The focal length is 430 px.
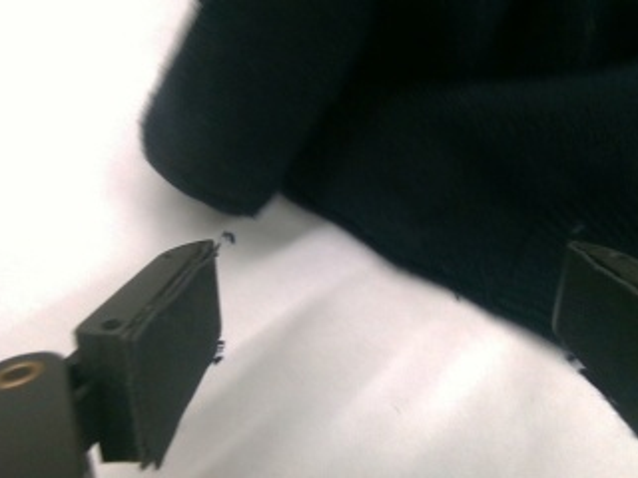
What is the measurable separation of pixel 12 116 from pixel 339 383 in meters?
0.159

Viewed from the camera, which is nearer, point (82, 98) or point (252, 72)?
point (252, 72)

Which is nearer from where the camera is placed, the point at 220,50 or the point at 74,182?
the point at 220,50

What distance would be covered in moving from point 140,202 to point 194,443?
84 millimetres

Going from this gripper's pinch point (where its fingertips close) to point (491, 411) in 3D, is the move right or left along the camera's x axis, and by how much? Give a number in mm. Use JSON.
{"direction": "right", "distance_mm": 38}

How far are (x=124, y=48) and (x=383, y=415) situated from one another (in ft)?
0.621

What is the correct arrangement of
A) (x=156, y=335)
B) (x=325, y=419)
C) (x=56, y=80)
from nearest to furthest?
(x=156, y=335), (x=325, y=419), (x=56, y=80)

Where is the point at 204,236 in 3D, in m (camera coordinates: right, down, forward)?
(-0.040, -0.001, 0.154)

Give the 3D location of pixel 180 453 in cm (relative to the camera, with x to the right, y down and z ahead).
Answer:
(-3.7, 5.7, 11.7)

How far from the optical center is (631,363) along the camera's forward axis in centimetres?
7.2

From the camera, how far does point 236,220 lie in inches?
6.21

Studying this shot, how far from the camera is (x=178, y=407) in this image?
78 mm

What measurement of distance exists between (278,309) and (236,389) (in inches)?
1.07

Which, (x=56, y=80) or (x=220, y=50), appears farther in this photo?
(x=56, y=80)

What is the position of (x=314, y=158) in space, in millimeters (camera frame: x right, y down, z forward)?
(-2, -32, 174)

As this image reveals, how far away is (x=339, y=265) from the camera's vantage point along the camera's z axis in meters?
0.152

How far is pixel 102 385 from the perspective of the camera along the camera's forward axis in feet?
0.211

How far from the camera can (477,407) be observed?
131 millimetres

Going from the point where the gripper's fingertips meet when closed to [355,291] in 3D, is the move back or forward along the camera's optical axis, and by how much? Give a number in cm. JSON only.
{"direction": "forward", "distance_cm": 3.4}

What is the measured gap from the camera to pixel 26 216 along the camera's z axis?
0.150m

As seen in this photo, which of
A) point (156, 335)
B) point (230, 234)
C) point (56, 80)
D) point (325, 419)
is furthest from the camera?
point (56, 80)

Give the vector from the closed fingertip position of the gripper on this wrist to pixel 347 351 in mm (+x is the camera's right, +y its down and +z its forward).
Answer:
(-7, 28, 22)

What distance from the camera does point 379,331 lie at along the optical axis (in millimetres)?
140

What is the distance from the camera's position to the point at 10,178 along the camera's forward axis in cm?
15.7

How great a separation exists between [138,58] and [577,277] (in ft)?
0.640

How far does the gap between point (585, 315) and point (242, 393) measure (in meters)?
0.091

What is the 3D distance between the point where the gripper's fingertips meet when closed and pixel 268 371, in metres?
0.047
